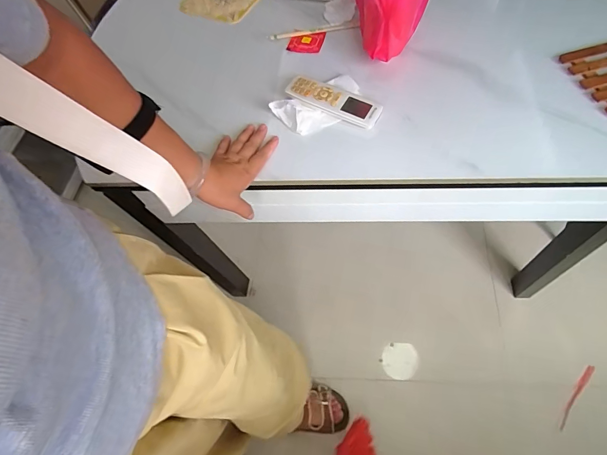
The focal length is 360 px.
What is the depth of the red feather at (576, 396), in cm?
102.8
